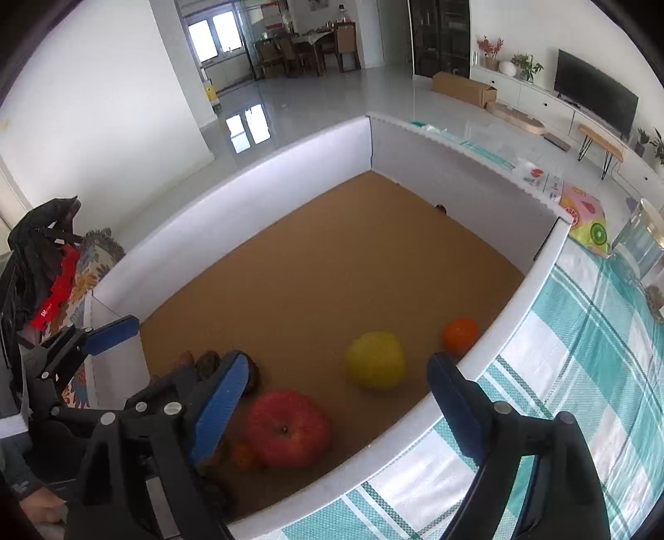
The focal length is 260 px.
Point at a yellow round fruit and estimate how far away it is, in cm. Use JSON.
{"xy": [376, 359], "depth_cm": 18.3}
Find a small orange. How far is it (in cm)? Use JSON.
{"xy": [461, 333], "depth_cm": 19.7}
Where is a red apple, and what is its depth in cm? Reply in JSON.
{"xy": [286, 428], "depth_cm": 15.4}
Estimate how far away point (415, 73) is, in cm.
222.6
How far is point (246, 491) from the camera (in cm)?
16.5
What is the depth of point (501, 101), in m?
1.632
